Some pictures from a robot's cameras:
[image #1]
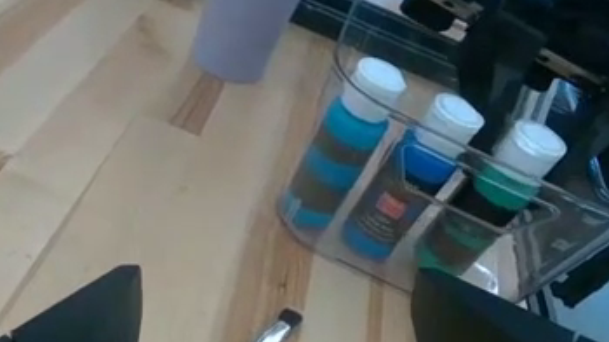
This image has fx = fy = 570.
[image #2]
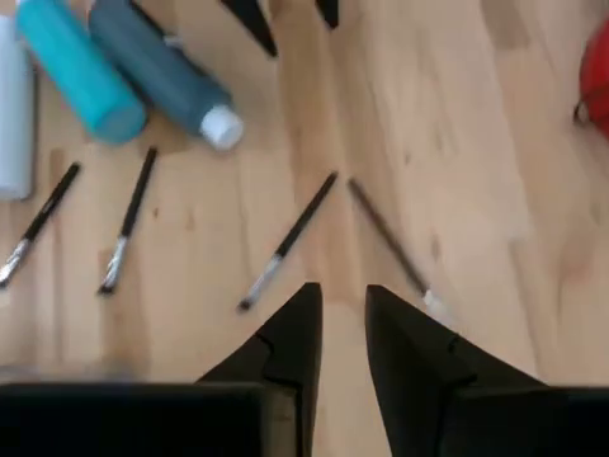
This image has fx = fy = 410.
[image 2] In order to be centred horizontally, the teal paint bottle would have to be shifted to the right.
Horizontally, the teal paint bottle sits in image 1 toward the right.
